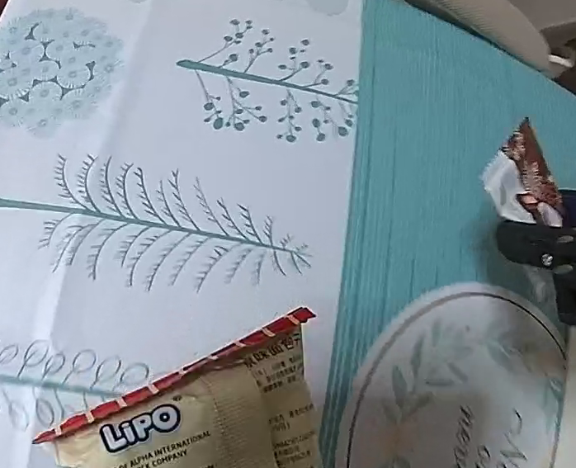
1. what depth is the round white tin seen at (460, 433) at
10.9 inches
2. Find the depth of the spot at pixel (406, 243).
11.7 inches
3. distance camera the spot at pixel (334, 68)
12.6 inches
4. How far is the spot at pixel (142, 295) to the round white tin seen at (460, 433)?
7.9 inches
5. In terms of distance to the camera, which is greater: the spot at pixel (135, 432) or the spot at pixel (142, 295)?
The spot at pixel (142, 295)
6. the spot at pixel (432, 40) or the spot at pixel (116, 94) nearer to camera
The spot at pixel (116, 94)
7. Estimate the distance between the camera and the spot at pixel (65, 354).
8.6 inches
